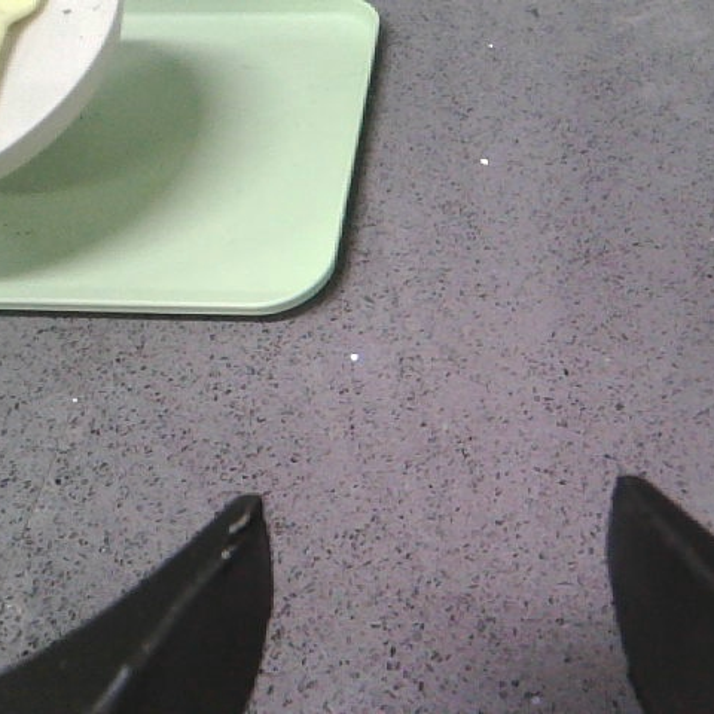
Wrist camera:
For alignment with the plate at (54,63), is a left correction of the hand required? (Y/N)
Y.
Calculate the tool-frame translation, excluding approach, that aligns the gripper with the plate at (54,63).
Left 7.2 inches / up 2.8 inches.
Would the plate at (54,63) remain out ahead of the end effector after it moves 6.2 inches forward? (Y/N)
Y.
